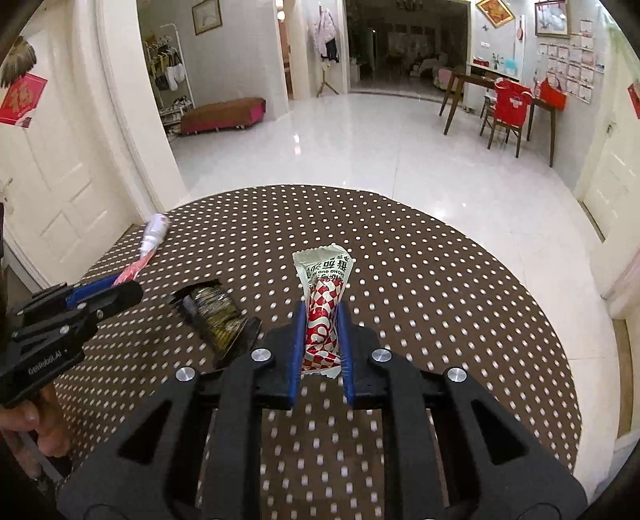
the surface at [323, 64] depth beyond the surface at [175, 120] (m)	0.54
the surface at [345, 38] depth beyond the surface at [257, 371] (m)	3.07
the surface at [411, 84] depth beyond the surface at [174, 131] (m)	0.85
the surface at [289, 161] depth (m)	1.97
the surface at [289, 161] / the surface at [323, 64] distance (m)	2.97
